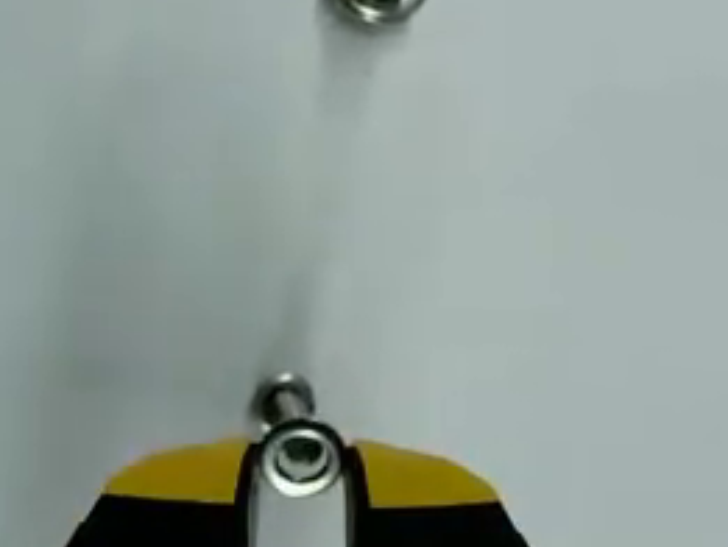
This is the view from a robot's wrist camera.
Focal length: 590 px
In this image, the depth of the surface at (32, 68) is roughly 17.6 cm.
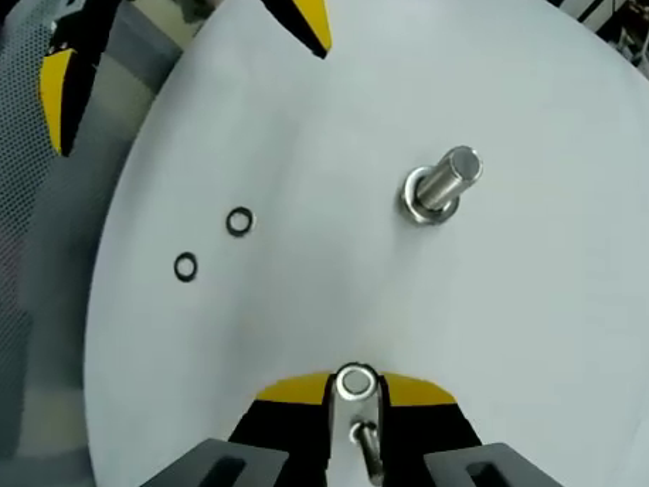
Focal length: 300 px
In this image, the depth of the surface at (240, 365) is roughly 17.3 cm.
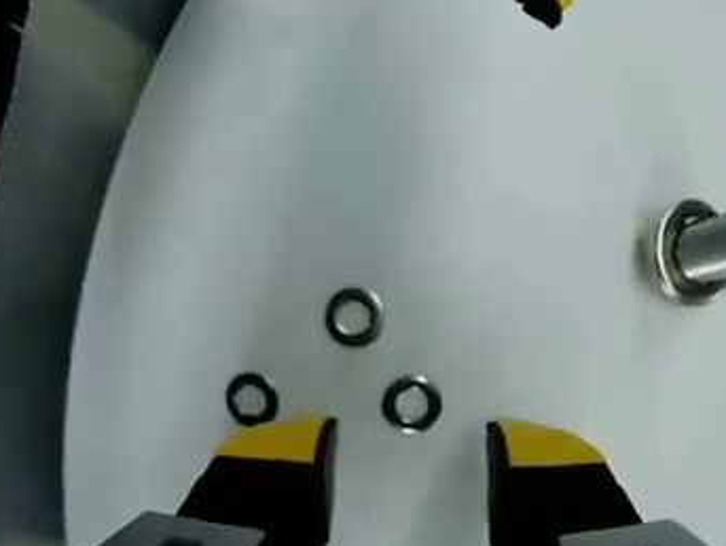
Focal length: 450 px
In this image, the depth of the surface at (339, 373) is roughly 14.8 cm.
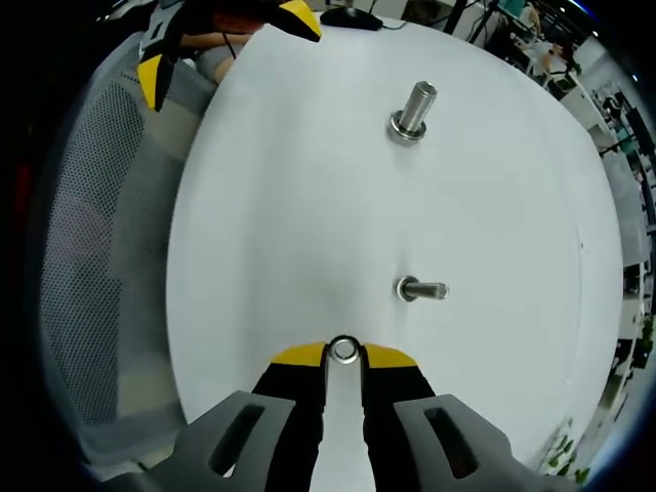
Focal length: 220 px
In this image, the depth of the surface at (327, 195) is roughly 17.5 cm.
